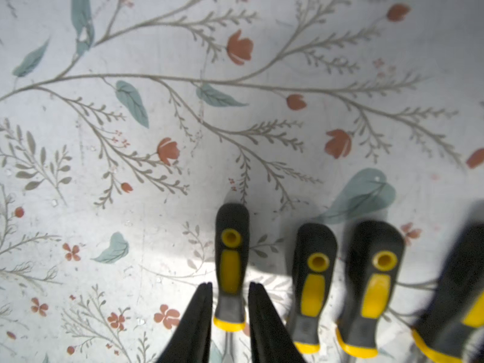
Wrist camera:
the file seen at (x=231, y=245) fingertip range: 27 millimeters
